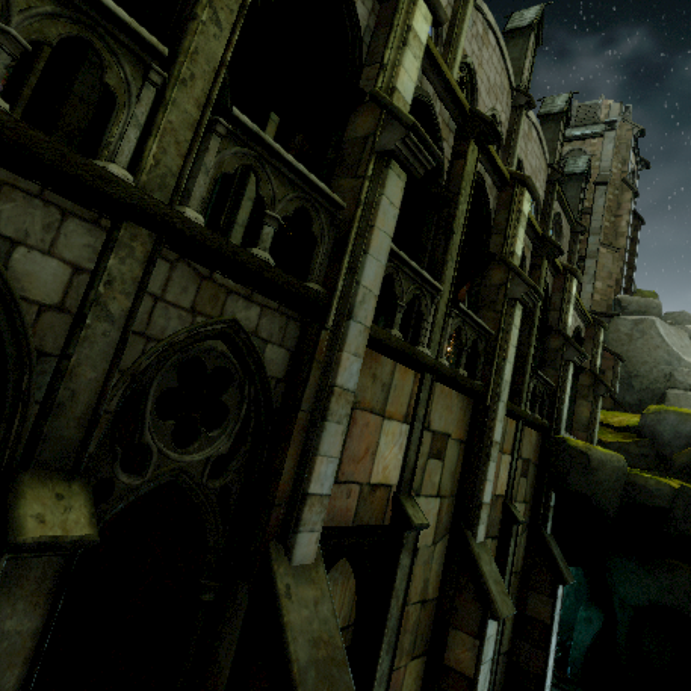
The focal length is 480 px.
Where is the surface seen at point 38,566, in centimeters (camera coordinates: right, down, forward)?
(-231, 165, 383)

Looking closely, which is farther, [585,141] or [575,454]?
[585,141]

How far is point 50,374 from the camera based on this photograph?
13.1 feet

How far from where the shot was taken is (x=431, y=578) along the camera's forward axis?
33.4ft

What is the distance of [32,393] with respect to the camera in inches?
152

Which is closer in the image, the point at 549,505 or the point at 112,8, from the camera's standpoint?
the point at 112,8

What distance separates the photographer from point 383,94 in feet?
22.0

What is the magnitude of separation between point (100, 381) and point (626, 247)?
3419cm

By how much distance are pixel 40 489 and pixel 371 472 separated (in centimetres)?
503

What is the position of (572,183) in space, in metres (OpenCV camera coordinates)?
(14.29, -10.23, 29.55)

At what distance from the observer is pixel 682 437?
65.6ft

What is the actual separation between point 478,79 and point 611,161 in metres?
20.4

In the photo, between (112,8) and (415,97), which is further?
(415,97)

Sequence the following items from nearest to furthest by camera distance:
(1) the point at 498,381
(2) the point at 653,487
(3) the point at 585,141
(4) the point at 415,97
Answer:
(4) the point at 415,97 < (1) the point at 498,381 < (2) the point at 653,487 < (3) the point at 585,141

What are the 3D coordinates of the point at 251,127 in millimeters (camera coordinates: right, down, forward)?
(-1006, -2359, 5045)

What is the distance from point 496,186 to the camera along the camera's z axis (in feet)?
39.2

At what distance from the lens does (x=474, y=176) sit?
9.92 metres

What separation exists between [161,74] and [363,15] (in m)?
4.43

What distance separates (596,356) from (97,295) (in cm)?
2144

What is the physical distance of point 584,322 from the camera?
2104 cm

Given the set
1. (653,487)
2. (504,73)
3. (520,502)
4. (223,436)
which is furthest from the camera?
(504,73)

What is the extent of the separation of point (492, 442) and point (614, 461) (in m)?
7.35

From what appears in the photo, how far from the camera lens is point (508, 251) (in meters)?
11.7
